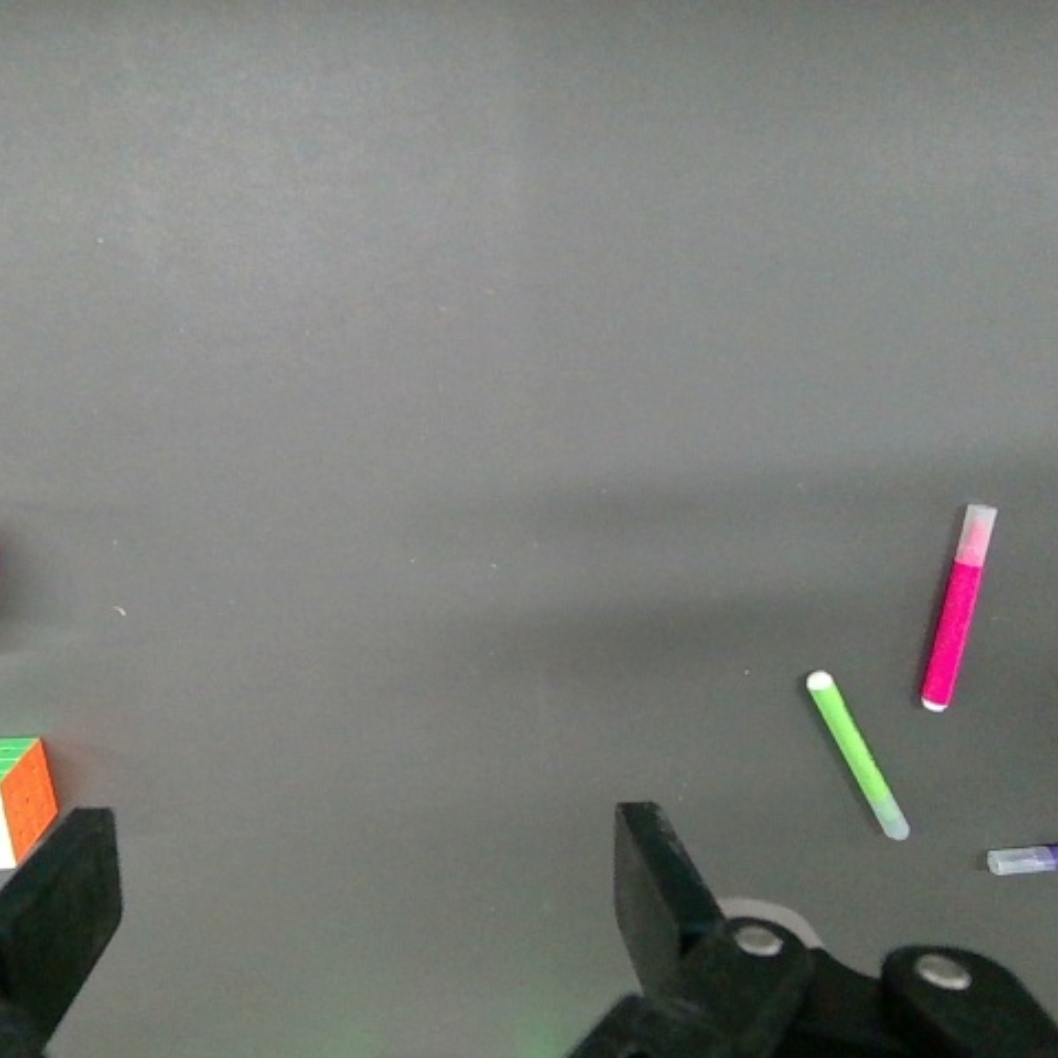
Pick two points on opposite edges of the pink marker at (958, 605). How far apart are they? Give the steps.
Real span ≈ 13.1 cm
Edges: (932, 710), (984, 505)
Apparent span = √((984 − 932)² + (710 − 505)²) = 211 px
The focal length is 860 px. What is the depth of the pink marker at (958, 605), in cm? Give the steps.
Distance from the camera = focal length × real span ÷ apparent span = 860 × 13.1 ÷ 211 = 53.4 cm
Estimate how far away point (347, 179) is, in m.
0.466
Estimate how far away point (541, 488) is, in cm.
51.0
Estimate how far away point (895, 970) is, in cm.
9.8
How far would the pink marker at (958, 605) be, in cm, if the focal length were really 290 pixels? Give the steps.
Distance from the camera = focal length × real span ÷ apparent span = 290 × 13.1 ÷ 211 = 18.0 cm
